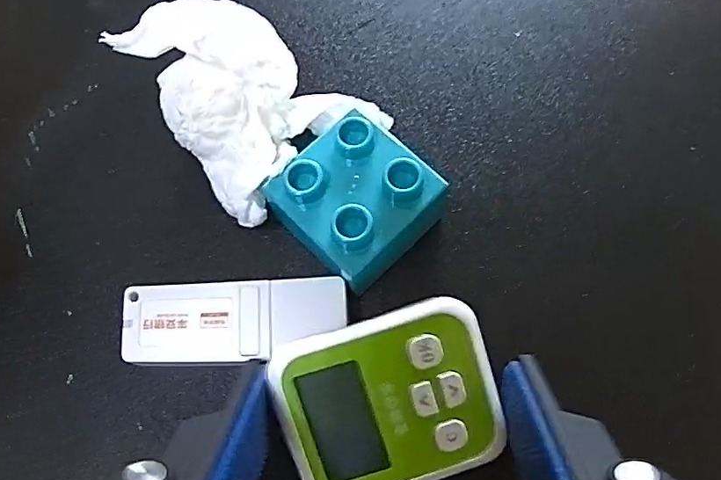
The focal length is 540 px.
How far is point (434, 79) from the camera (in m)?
0.155
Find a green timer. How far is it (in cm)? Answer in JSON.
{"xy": [387, 397], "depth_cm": 11.2}
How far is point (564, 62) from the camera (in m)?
0.157
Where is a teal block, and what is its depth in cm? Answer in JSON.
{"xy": [356, 196], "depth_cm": 12.2}
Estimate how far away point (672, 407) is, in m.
0.121
